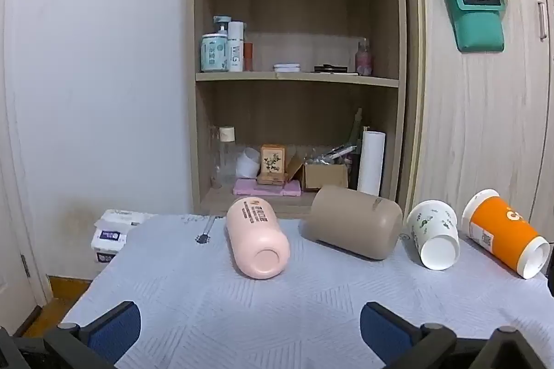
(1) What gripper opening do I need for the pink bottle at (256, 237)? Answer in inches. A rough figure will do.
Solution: 2in
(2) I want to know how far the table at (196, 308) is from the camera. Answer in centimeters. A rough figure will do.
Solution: 32cm
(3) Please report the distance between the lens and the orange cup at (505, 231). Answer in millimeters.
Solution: 371mm
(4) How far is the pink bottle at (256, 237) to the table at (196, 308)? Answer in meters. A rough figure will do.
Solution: 0.10m
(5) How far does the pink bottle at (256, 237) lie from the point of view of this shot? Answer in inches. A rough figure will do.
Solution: 14in
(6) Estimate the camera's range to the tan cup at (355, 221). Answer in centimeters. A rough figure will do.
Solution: 39cm
